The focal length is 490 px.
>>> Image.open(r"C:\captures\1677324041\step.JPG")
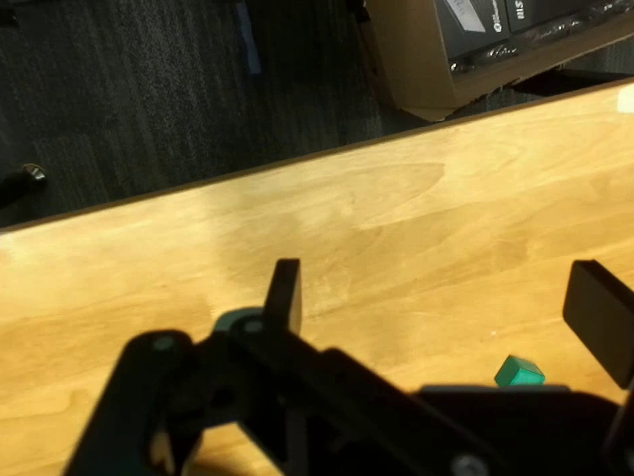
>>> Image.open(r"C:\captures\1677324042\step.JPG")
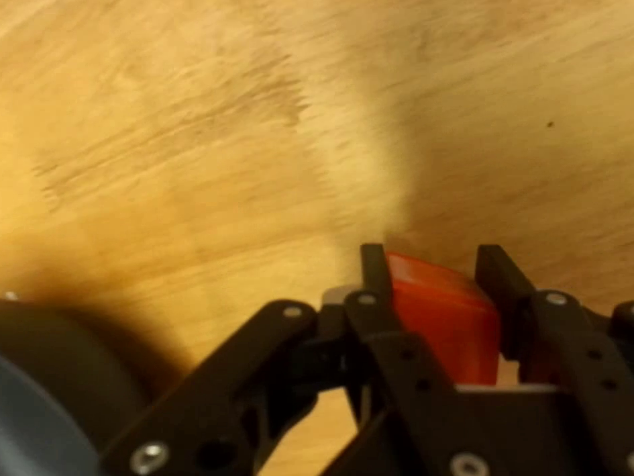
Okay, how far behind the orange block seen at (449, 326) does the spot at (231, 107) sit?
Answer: Seen from the camera, the spot at (231, 107) lies further off than the orange block seen at (449, 326) by about 5.5 centimeters.
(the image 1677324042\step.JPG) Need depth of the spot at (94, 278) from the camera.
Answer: The camera is separated from the spot at (94, 278) by 23.8 centimeters.
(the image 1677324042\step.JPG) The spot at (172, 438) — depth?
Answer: Seen from the camera, the spot at (172, 438) lies at a depth of 8.2 centimeters.
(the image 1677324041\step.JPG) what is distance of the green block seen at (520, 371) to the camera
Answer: The green block seen at (520, 371) is at a depth of 49.6 centimeters.
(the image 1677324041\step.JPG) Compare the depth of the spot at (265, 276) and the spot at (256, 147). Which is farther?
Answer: Of the spot at (265, 276) and the spot at (256, 147), the one with the larger depth is the spot at (256, 147).
